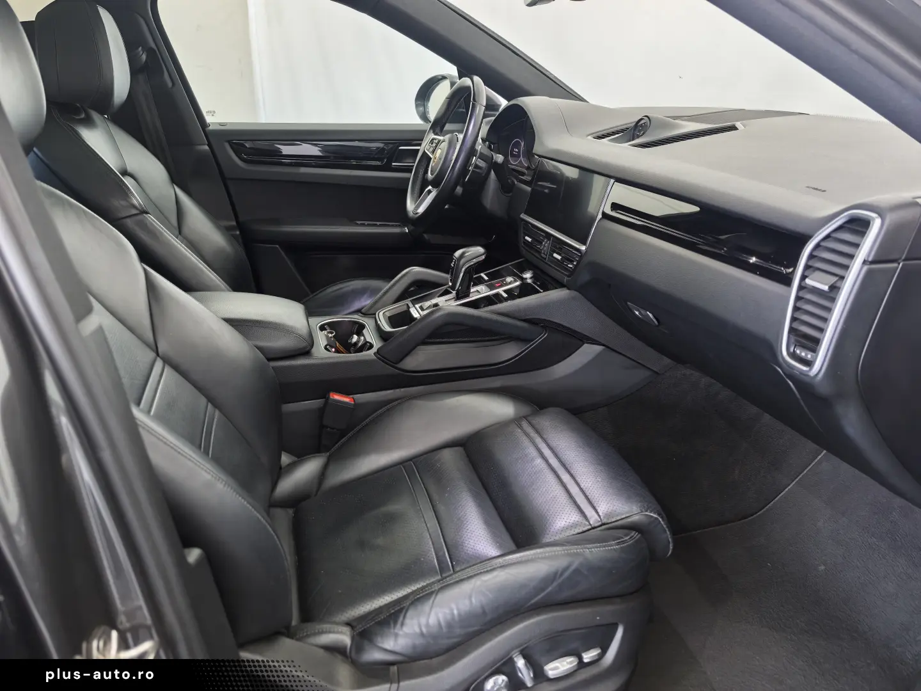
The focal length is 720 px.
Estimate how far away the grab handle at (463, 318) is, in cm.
135.3
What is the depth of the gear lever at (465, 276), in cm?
147.5
